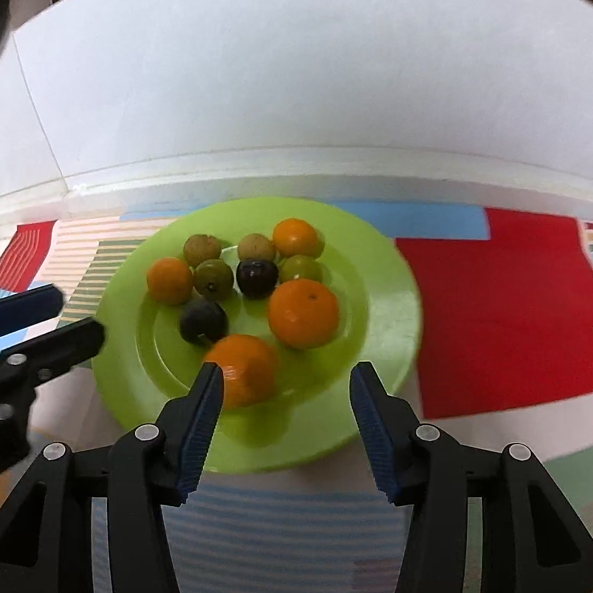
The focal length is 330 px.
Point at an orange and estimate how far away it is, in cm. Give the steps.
Pixel: (301, 309)
Opposite edges: (267, 313), (339, 313)
Size in pixels = 339 - 267 = 72 px
Real size: about 3.9 cm
Distance = focal length * real size / size in pixels = 330 * 3.9 / 72 = 17.9 cm
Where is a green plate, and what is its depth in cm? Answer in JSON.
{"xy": [144, 366], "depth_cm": 18.5}
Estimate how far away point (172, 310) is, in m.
0.22
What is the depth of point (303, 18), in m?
0.18
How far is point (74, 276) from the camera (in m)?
0.26
